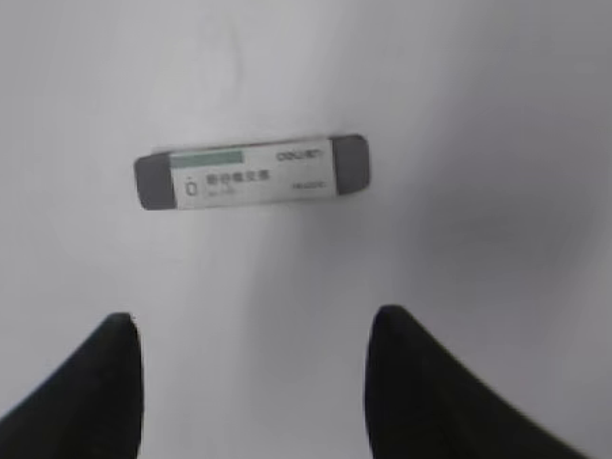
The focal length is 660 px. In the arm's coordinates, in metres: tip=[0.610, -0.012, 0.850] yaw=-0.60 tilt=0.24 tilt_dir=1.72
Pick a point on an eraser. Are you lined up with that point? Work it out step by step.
Eraser: at (311, 167)
Spot straight below the gripper: (291, 254)
Offset right in the image ≈ 0.005 m
Offset up in the image ≈ 0.025 m
Image right, in the arm's axes = (cos(yaw), sin(yaw)) = (cos(-0.60), sin(-0.60)) = (0.825, -0.565)
Image up, in the arm's axes = (-sin(yaw), cos(yaw)) = (0.565, 0.825)
Move = offset right × image right + offset up × image up = 0.005 × (0.825, -0.565) + 0.025 × (0.565, 0.825) = (0.018, 0.018) m
New position = tip + move = (0.610, -0.012) + (0.018, 0.018) = (0.628, 0.006) m
Distance to move = √(0.018² + 0.018²) = 0.025 m
Lined up (within 0.02 m)? 0.025 ≥ 0.02, so no
